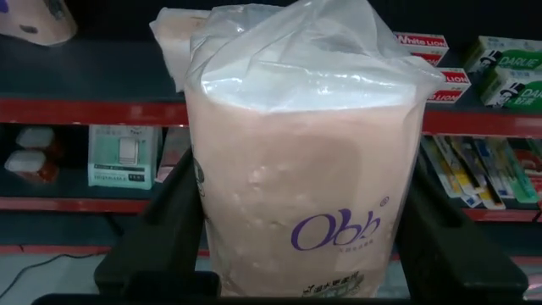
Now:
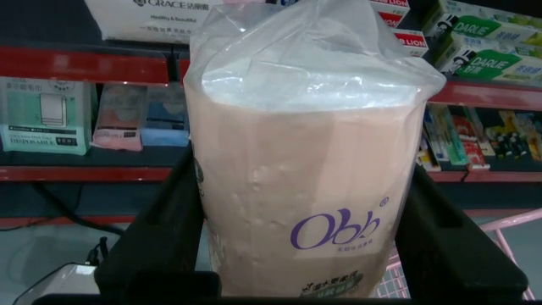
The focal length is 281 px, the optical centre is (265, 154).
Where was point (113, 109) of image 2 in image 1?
[175, 149]
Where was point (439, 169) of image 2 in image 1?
[503, 207]
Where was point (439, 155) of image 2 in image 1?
[501, 192]
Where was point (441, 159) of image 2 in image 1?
[505, 196]
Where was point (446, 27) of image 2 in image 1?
[490, 62]
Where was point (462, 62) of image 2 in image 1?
[511, 94]
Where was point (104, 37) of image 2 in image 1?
[177, 90]
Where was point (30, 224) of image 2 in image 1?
[99, 253]
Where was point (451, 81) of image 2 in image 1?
[502, 113]
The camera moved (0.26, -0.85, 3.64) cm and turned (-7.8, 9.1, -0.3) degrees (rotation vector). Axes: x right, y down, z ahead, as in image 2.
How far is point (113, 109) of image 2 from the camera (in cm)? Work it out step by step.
Match in image 1: (175, 149)
Lens distortion: small
Without the rotation = (175, 149) rotated by (7.8, -9.1, 0.3) degrees = (121, 108)
Disparity in x = 121 − 113 = 8 px, too small to triangulate
Depth by eye ≈ 75.2 cm
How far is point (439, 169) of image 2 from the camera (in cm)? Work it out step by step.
Match in image 1: (503, 207)
Lens distortion: small
Without the rotation = (503, 207) rotated by (7.8, -9.1, 0.3) degrees = (432, 166)
Disparity in x = 432 − 439 = -7 px, too small to triangulate
Depth by eye ≈ 89.2 cm
